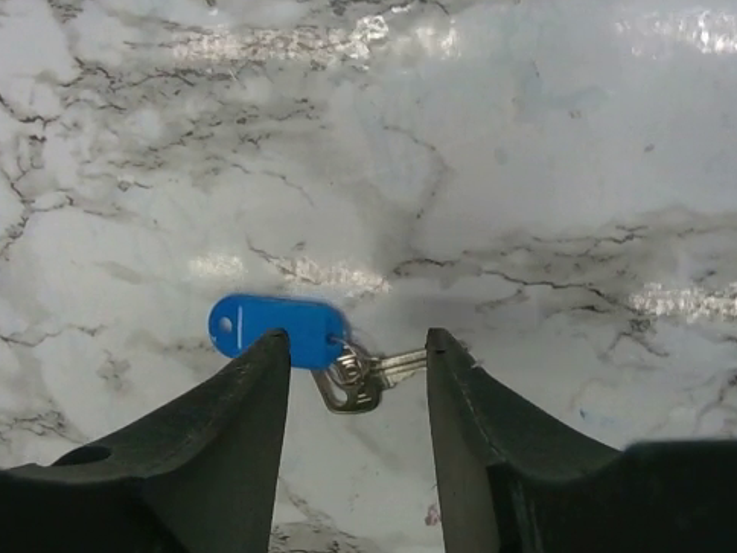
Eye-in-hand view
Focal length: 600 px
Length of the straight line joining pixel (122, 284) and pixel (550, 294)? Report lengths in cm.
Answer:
About 14.8 cm.
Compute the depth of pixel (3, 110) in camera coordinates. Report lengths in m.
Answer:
The depth is 0.211 m.
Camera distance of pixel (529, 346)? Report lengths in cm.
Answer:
It's about 17.9 cm away.
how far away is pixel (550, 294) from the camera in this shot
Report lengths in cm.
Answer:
I'd say 17.2 cm.
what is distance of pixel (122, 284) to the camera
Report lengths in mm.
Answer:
Roughly 217 mm.
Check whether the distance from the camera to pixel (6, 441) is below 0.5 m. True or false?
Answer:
true
